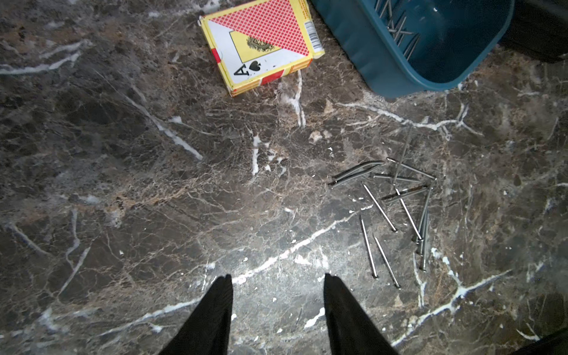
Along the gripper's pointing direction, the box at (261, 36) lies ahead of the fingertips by 6.4 inches.
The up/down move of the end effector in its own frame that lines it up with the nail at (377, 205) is 2.2 inches down.
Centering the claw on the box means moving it 0.7 inches to the left and 4.4 inches up.
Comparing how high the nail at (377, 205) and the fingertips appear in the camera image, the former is higher.
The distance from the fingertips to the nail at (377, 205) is 7.6 inches.
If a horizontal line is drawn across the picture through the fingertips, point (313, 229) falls above it.
